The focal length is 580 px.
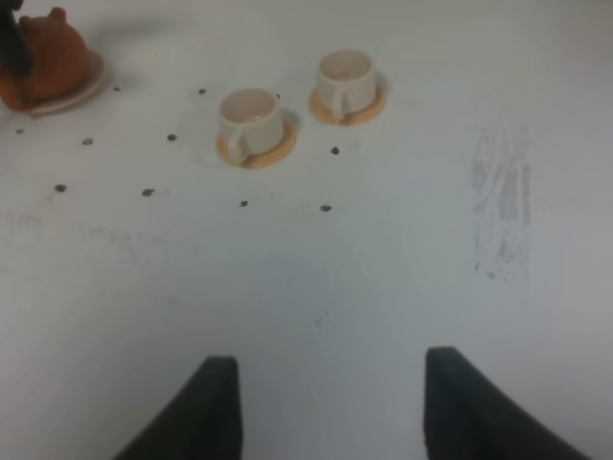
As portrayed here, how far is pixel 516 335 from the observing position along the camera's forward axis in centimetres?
39.3

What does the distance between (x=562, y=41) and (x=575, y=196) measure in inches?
8.74

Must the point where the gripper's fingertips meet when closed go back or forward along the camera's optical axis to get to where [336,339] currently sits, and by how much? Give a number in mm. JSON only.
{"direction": "forward", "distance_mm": 284}

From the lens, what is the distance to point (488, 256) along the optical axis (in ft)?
1.436

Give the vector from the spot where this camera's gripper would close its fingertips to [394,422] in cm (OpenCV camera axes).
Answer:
(5.1, 8.7, 24.4)

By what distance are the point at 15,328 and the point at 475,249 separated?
35.2 centimetres

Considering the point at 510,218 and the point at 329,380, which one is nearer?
the point at 329,380

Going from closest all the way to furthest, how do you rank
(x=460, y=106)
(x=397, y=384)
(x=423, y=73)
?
(x=397, y=384), (x=460, y=106), (x=423, y=73)

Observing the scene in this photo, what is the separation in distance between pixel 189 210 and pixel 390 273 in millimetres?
183

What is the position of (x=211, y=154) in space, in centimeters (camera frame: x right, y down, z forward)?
(-8.8, -7.4, 54.2)

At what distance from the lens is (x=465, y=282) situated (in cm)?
42.5

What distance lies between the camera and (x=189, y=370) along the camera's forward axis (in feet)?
1.312

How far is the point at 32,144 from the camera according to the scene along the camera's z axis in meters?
0.576

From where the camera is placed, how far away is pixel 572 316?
398mm

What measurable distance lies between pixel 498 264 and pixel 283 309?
0.538 feet

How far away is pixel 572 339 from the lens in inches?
15.26

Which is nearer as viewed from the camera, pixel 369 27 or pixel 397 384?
pixel 397 384

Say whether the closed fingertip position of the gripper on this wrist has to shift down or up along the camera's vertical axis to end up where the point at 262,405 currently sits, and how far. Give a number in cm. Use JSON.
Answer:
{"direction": "down", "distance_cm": 8.2}

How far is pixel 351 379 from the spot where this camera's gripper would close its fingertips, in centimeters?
27.4

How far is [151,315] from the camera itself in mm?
431

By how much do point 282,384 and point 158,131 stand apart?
30.2 centimetres

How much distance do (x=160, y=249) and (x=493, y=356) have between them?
0.267 meters

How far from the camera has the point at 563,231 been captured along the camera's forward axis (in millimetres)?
446

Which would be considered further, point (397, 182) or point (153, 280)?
point (397, 182)

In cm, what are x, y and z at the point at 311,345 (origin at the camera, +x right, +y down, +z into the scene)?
(0.5, 7.8, 40.3)

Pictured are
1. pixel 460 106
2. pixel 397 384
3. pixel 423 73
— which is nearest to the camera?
pixel 397 384

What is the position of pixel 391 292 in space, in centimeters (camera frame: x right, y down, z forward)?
(6.4, 4.3, 42.4)
